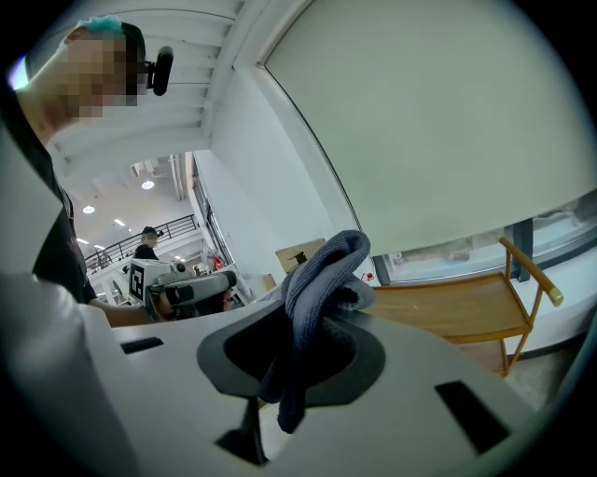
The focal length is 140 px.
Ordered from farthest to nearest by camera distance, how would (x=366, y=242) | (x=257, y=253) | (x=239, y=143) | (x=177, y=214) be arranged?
(x=177, y=214), (x=257, y=253), (x=239, y=143), (x=366, y=242)

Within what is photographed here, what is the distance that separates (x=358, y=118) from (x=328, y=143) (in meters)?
0.23

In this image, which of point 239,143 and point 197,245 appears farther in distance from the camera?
point 197,245

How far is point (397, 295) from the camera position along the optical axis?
1.699 ft

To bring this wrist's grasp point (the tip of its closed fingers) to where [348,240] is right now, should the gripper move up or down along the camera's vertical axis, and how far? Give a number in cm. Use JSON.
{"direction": "up", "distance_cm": 4.7}

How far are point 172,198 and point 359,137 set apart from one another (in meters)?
7.79

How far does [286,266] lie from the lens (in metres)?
1.21

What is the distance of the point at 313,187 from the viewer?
0.72 metres

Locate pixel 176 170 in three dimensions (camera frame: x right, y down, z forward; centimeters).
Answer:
(-460.0, -236.4, 409.6)

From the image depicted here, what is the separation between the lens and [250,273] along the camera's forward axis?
81.65 inches

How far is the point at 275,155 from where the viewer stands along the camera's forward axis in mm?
851

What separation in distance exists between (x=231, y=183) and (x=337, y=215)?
132.5 cm

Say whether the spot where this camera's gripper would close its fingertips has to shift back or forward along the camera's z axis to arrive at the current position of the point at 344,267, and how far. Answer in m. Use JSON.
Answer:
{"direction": "back", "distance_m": 0.020}

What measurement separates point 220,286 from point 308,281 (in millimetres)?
150

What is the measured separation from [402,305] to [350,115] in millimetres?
979

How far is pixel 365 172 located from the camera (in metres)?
0.70

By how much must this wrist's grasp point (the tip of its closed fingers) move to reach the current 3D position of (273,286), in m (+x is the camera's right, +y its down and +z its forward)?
(-0.270, 0.576, 1.455)

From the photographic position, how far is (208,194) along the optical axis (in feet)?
7.98

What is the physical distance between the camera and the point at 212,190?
2193 mm

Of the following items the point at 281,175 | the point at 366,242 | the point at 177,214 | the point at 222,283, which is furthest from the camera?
the point at 177,214

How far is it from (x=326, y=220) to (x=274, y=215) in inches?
18.77

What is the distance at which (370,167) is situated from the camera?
663 millimetres

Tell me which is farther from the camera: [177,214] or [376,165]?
[177,214]

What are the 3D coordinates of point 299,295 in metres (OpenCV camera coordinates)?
(0.002, 0.041, 0.086)

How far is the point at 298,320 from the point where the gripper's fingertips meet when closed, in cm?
2.7

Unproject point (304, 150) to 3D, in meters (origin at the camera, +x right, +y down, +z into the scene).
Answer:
(0.042, -0.493, 0.765)
